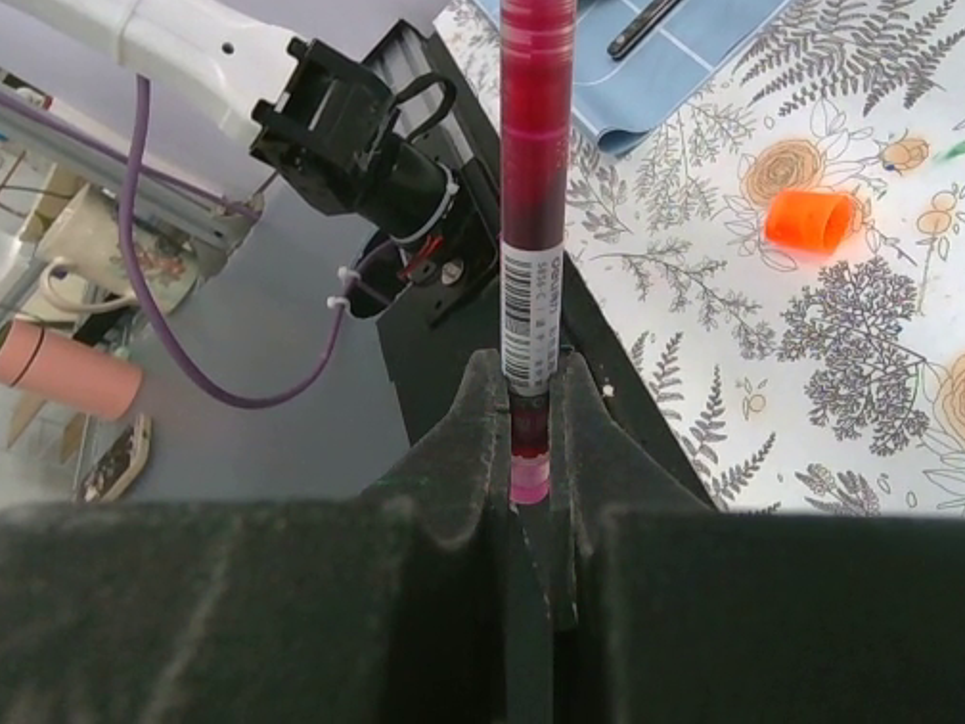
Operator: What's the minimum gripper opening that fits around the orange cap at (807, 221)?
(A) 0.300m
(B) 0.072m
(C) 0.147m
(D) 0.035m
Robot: D
